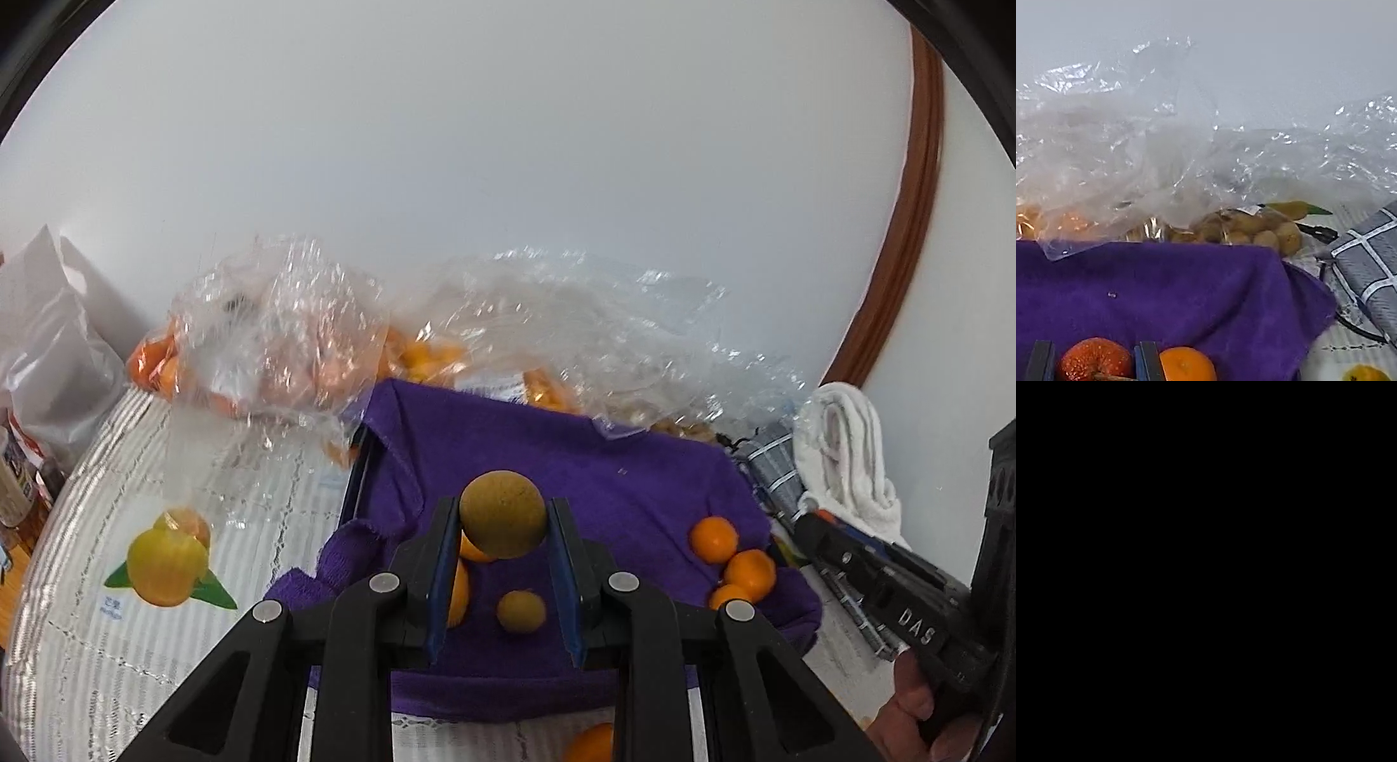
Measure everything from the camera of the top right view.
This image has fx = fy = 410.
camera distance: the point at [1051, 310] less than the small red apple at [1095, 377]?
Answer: Nope.
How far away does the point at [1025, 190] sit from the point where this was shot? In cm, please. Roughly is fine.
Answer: Approx. 32 centimeters.
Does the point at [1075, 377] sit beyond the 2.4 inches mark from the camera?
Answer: Yep.
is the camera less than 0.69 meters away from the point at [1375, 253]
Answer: Yep.
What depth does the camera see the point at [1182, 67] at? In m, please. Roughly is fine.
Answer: Approx. 0.29 meters.
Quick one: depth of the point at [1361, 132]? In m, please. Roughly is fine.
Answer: Approx. 0.30 meters.
